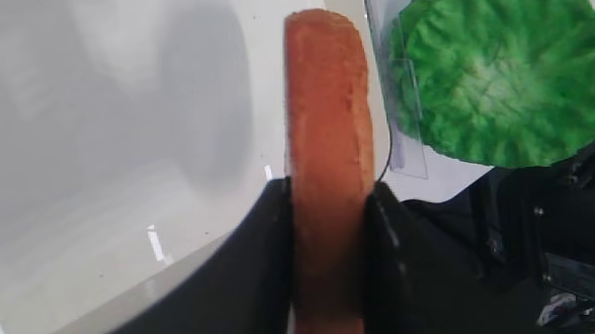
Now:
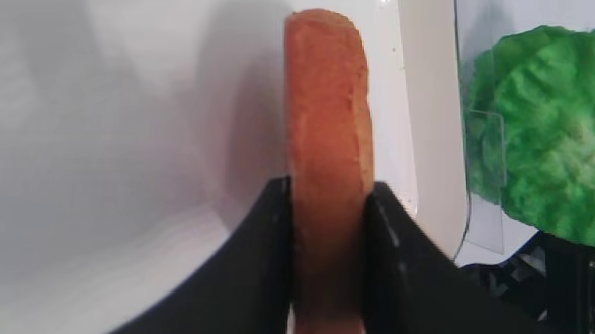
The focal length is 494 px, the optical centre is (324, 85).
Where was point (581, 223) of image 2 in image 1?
[489, 147]
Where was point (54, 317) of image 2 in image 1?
[51, 193]
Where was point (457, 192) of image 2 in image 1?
[380, 124]
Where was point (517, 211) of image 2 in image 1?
[436, 142]
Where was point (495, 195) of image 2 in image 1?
[415, 131]
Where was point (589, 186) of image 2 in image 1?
[490, 114]
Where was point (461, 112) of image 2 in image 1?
[375, 56]
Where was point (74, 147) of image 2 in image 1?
[61, 67]
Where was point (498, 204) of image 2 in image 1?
[418, 138]
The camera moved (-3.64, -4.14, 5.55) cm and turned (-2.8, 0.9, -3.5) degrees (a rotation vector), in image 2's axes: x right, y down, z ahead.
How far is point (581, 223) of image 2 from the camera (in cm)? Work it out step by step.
In image 1: (489, 147)
Lens distortion: small
Without the rotation = (489, 147) rotated by (2.8, -0.9, 3.5) degrees = (476, 132)
Parallax in x = 476 - 581 = -105 px
Pixels from centre = 476 - 324 = 152 px
Depth = (focal length * move right - pixels from centre * move ahead) / parallax = (494 * (-3.64) - 152 * 5.55) / (-105) = (-1798.16 - 843.6) / (-105) = -2641.76 / (-105) = 25.2 cm
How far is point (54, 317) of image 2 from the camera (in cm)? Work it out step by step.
In image 1: (51, 193)
Lens distortion: small
Without the rotation = (51, 193) rotated by (2.8, -0.9, 3.5) degrees = (38, 152)
Parallax in y = 152 - 317 = -165 px
Pixels from centre = 152 - 85 = 67 px
Depth = (focal length * move down - pixels from centre * move ahead) / parallax = (494 * (-4.14) - 67 * 5.55) / (-165) = (-2045.16 - 371.85) / (-165) = -2417.01 / (-165) = 14.6 cm
